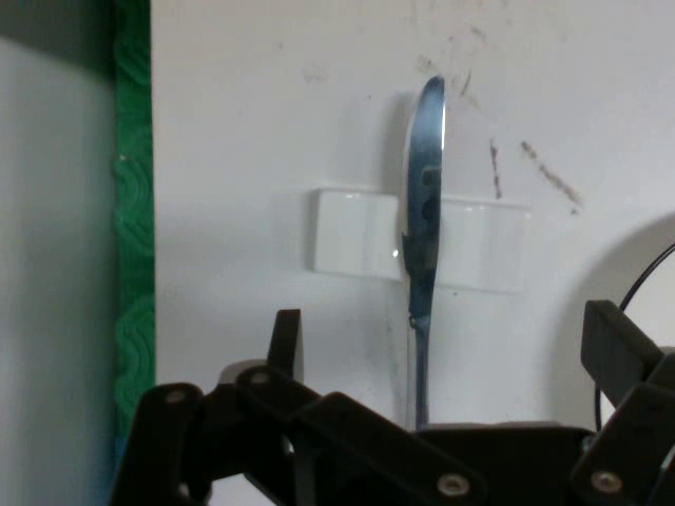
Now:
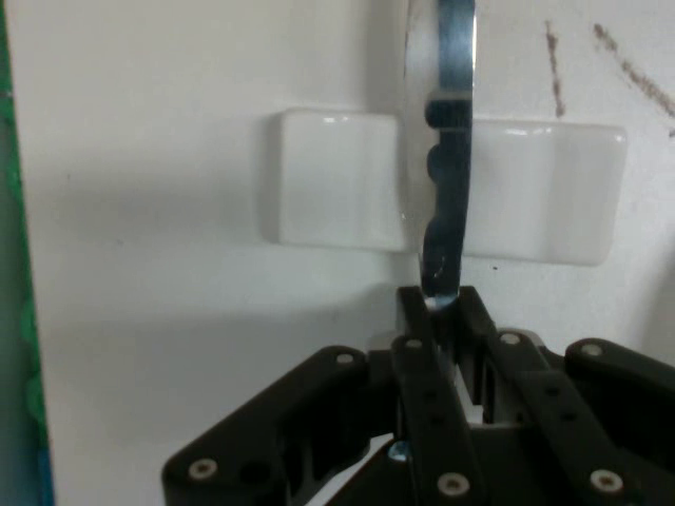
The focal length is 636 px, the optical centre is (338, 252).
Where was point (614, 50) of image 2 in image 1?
[534, 157]
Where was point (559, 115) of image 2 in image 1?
[498, 198]
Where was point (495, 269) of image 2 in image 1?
[455, 294]
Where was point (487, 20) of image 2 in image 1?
[451, 139]
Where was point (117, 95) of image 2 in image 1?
[218, 175]
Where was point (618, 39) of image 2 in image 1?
[537, 151]
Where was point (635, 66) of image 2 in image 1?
[548, 168]
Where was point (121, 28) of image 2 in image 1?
[223, 134]
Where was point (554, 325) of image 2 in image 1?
[492, 334]
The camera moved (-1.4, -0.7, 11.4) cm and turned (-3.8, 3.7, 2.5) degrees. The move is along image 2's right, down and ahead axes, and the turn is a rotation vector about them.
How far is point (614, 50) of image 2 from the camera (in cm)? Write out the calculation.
Match in image 1: (534, 157)
Lens distortion: small
With the camera's turn undone = (534, 157) rotated by (3.8, -3.7, -2.5) degrees = (487, 108)
Disparity in x = 487 - 614 = -127 px
Pixels from centre = 487 - 338 = 149 px
Depth = (focal length · move right - pixels from centre · move ahead) / disparity = (636 · (-1.4) - 149 · 11.4) / (-127) = (-890.4 - 1698.6) / (-127) = -2589 / (-127) = 20.4 cm
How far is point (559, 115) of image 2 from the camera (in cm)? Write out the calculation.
Match in image 1: (498, 198)
Lens distortion: small
With the camera's turn undone = (498, 198) rotated by (3.8, -3.7, -2.5) degrees = (453, 150)
Disparity in x = 453 - 559 = -106 px
Pixels from centre = 453 - 338 = 115 px
Depth = (focal length · move right - pixels from centre · move ahead) / disparity = (636 · (-1.4) - 115 · 11.4) / (-106) = (-890.4 - 1311) / (-106) = -2201.4 / (-106) = 20.8 cm
